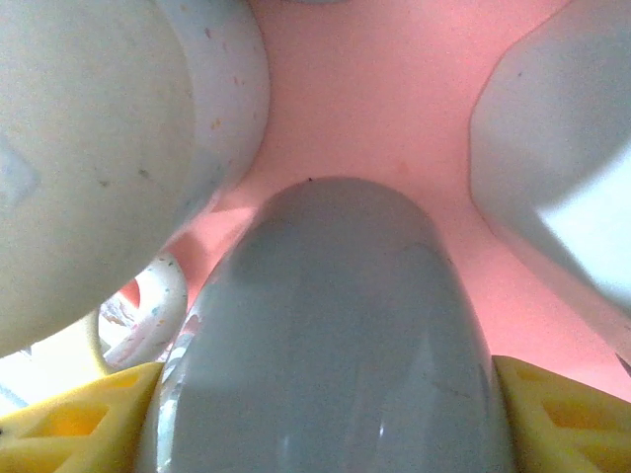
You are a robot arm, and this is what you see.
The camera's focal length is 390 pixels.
The distance from the camera to the point at (409, 357) is 6.3cm.
Checking the point at (231, 409) against the point at (296, 36), the one with less depth is the point at (231, 409).
The range from the camera to the point at (190, 142) is 6.2cm.
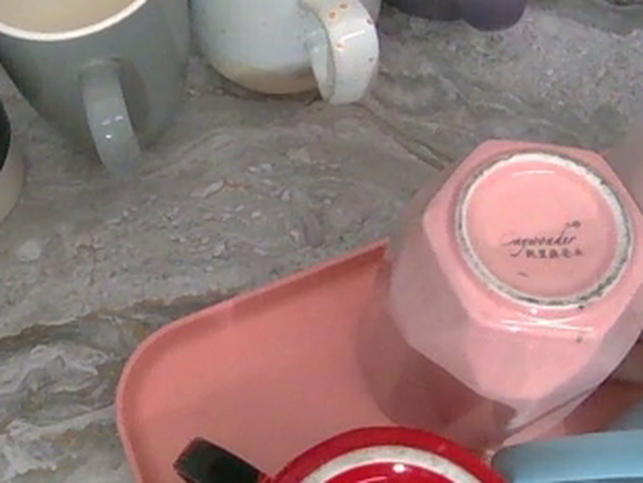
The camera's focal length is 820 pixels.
The distance from the camera to the point at (479, 61) is 38.9cm.
Checking the point at (252, 431) against the point at (365, 429), the one with less depth is the point at (365, 429).
The range from the camera to the point at (567, 215) is 22.9cm.
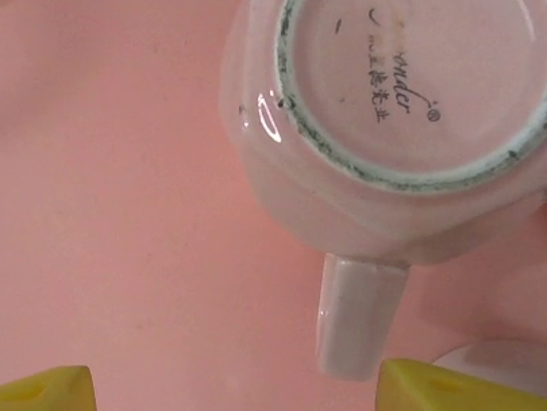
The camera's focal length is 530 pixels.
The distance from the camera to the point at (530, 152) is 8.6cm.
Checking the point at (536, 19) against the point at (507, 299), the one with less depth is the point at (536, 19).
The range from the camera to the point at (189, 22) is 20.0cm.
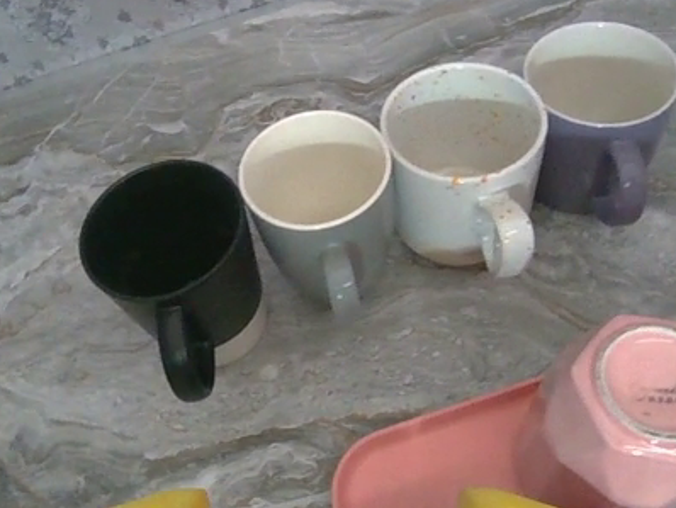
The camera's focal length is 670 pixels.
The distance from the camera to the point at (435, 29) is 55.6cm.
The range from the camera to the point at (505, 437) is 35.4cm.
